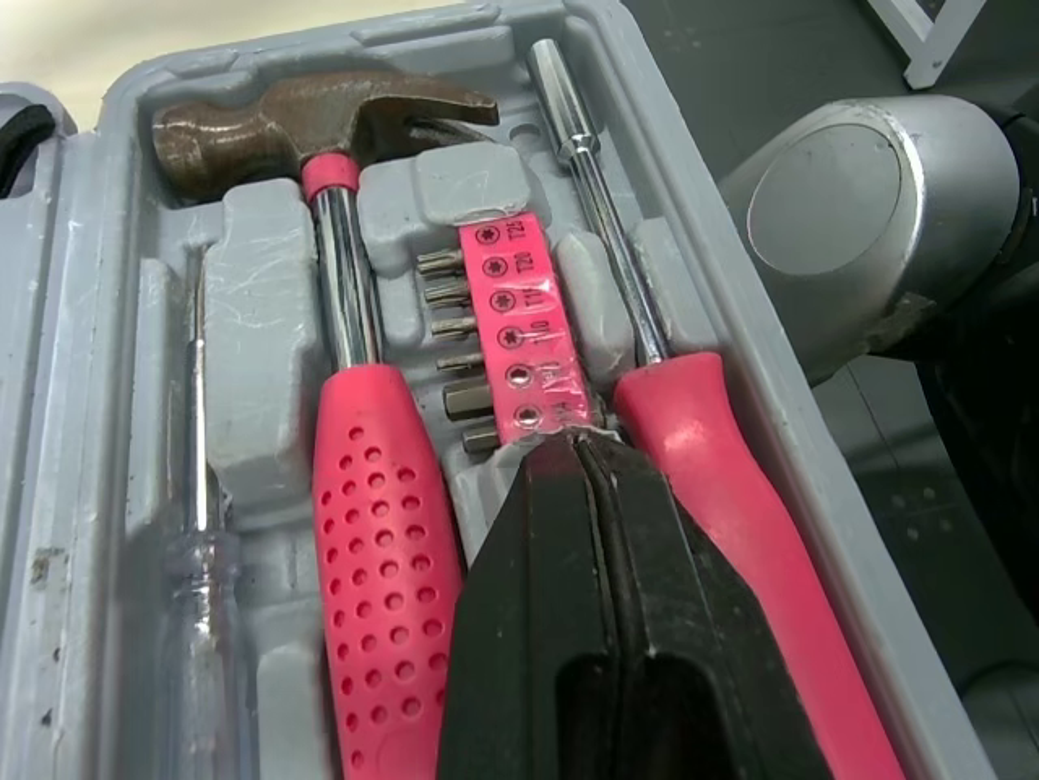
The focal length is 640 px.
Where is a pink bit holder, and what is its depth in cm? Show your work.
Pixel: (505, 325)
Edges: (479, 336), (566, 316)
Apparent size = √((566 − 479)² + (336 − 316)²) = 89 px
Actual size ≈ 1.5 cm
Depth = focal length × actual size / apparent size = 640 × 1.5 / 89 = 10.8 cm
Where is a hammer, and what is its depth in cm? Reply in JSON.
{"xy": [351, 325], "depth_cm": 11.0}
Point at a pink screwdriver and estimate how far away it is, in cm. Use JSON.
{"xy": [697, 424], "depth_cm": 9.2}
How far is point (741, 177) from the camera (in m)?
0.27
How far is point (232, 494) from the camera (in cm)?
10.1
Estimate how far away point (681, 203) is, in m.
0.11
